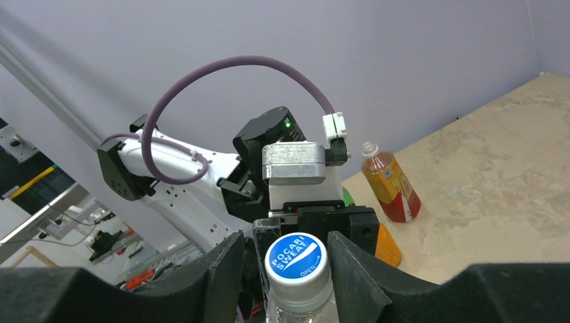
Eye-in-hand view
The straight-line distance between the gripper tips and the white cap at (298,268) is 2cm.
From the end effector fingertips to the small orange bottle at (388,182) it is 43cm.
